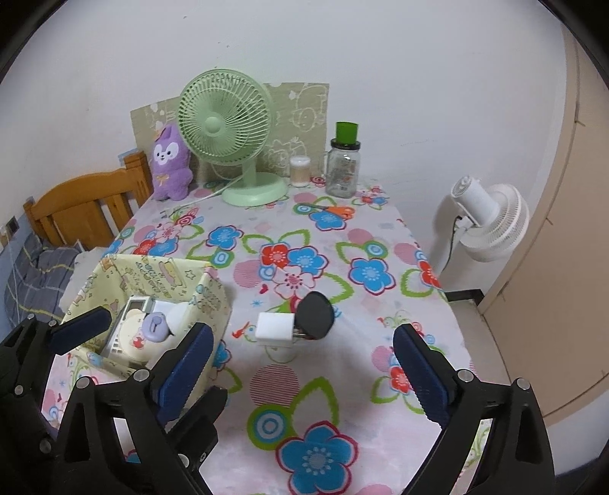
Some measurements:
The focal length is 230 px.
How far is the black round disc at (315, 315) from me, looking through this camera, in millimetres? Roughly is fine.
292 mm
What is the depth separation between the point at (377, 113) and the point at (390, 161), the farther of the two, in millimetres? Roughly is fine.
101 mm
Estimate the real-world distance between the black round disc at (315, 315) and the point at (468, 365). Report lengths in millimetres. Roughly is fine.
240 mm
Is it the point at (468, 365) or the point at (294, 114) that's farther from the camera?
the point at (294, 114)
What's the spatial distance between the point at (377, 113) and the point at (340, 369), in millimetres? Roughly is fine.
645 mm
